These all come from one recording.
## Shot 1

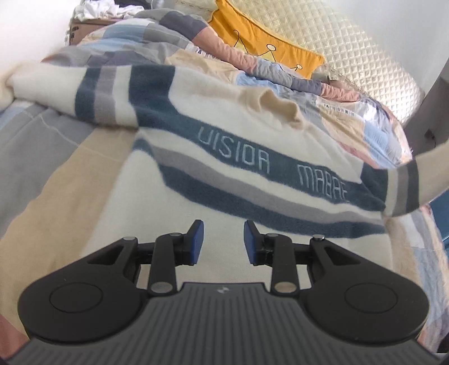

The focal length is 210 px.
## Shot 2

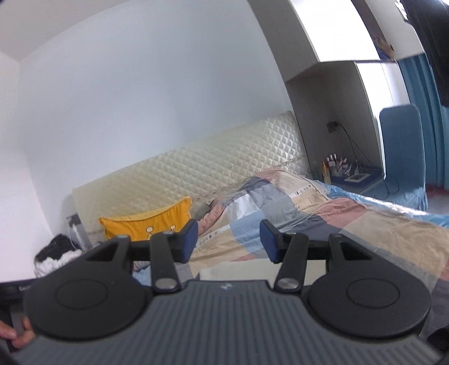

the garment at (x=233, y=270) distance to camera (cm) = 58.6
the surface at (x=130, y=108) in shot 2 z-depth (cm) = 141.5
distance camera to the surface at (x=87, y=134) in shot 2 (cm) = 135.5
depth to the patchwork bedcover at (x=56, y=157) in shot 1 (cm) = 22.3
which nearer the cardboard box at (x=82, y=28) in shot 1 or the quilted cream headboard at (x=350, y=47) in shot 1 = cardboard box
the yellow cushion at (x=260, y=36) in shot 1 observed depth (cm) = 88.9
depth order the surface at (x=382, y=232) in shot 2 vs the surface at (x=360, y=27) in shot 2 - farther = surface at (x=360, y=27) in shot 2
